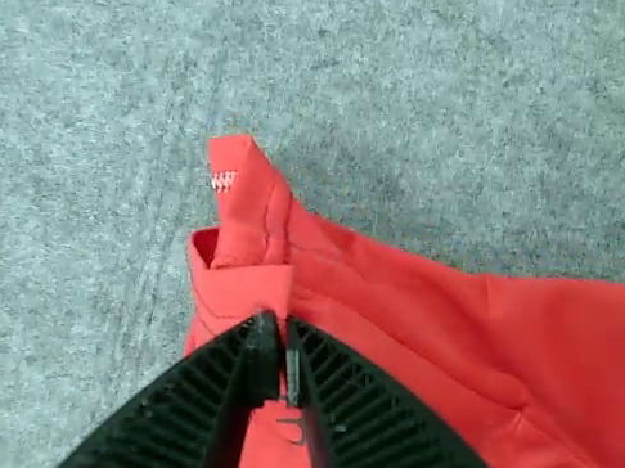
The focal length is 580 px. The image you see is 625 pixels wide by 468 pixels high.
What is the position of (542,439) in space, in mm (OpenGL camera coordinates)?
(80, -72, -207)

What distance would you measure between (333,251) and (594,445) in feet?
0.374

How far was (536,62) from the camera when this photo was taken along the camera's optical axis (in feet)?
0.825

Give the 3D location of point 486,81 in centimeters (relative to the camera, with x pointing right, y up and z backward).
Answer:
(7.4, 6.5, -25.0)

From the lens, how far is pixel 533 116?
0.819 ft

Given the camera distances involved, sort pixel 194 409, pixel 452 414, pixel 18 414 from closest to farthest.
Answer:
pixel 194 409 → pixel 452 414 → pixel 18 414

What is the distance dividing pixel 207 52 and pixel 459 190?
0.399 feet

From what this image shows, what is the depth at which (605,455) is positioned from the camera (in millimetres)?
206

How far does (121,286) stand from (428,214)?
0.131 m

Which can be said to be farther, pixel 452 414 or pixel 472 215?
pixel 472 215

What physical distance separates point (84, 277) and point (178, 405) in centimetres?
15.9

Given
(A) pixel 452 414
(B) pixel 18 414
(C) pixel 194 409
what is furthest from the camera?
(B) pixel 18 414

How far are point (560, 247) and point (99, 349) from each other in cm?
19.5

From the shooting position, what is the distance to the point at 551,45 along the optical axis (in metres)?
0.252

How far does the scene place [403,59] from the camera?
250 millimetres

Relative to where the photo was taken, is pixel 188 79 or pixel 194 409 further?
pixel 188 79

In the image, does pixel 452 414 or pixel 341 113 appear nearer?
pixel 452 414

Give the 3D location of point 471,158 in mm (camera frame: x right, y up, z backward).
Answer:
(67, 32, -248)

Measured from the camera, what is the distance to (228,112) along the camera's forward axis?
24.6 centimetres

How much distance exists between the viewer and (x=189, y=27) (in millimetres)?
248

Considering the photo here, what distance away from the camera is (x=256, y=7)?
0.249 m

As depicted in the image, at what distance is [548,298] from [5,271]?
0.211 metres

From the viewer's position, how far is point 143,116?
0.805 ft
